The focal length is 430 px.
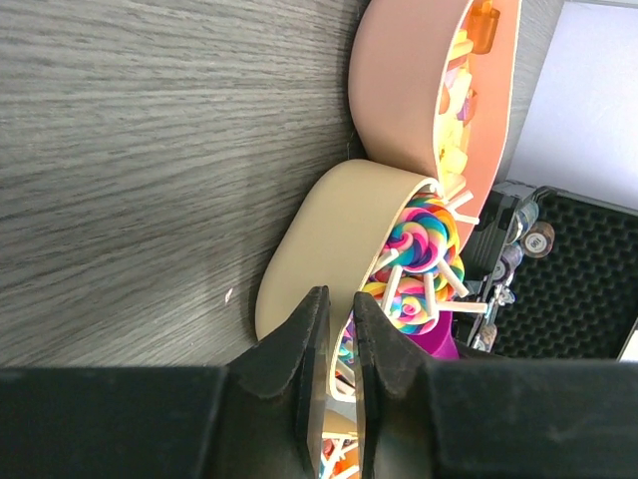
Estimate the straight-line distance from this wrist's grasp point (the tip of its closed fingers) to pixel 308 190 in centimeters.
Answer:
5.3

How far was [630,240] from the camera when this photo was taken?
607 mm

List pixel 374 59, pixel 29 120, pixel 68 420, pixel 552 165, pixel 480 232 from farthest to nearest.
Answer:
pixel 552 165, pixel 480 232, pixel 374 59, pixel 29 120, pixel 68 420

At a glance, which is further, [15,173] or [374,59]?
[374,59]

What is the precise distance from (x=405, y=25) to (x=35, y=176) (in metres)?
0.124

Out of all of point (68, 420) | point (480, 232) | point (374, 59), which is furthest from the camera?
point (480, 232)

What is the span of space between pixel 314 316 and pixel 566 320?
2.276 feet

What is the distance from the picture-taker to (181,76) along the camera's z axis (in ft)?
0.366

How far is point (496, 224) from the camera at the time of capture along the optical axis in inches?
18.60

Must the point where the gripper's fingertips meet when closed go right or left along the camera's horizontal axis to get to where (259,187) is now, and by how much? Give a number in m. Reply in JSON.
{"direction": "left", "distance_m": 0.028}

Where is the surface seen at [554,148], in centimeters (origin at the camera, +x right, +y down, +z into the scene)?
(37.2, -14.4, 65.4)

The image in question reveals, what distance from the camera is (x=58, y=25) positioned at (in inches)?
3.35

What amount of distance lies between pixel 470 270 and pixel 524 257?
0.754 ft

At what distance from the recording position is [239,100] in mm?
132

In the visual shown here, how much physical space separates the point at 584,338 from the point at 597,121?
34.0 cm

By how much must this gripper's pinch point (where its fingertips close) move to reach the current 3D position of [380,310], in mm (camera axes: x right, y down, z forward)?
(10, 1, -32)

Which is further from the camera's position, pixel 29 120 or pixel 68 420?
pixel 29 120

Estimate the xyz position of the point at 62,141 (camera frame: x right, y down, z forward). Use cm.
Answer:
(-5.4, -2.1, 9.3)

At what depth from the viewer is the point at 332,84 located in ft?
0.558

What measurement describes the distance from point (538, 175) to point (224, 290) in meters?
0.660

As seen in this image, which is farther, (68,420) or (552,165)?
(552,165)

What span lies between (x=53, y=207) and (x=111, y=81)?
3.0 cm

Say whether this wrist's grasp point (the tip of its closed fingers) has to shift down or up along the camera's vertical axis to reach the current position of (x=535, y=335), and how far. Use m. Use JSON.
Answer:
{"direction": "down", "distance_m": 0.142}

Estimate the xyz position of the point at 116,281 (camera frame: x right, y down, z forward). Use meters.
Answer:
(-0.053, 0.011, 0.117)

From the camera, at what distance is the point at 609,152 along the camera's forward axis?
24.25 inches

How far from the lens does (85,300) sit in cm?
11.1

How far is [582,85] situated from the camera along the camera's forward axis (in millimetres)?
613
